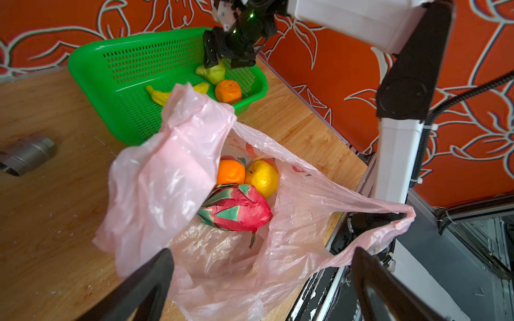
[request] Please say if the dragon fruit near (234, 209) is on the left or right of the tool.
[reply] Left for the dragon fruit near (234, 209).
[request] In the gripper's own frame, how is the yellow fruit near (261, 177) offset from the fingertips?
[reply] It's 4 millimeters to the right, 129 millimeters down and 267 millimeters forward in the gripper's frame.
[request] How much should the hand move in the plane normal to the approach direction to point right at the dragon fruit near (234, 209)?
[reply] The in-plane displacement from the gripper axis to the dragon fruit near (234, 209) amounts to 46 millimeters to the left and 143 millimeters down.
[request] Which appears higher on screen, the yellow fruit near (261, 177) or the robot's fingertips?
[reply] In the camera image, the yellow fruit near (261, 177) appears higher than the robot's fingertips.
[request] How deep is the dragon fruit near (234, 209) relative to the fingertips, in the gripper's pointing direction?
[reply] 191 millimeters or so.
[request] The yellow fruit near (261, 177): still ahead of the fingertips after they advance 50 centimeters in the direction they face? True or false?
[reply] false
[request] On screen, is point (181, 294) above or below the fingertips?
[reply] Point (181, 294) appears below the fingertips in the frame.
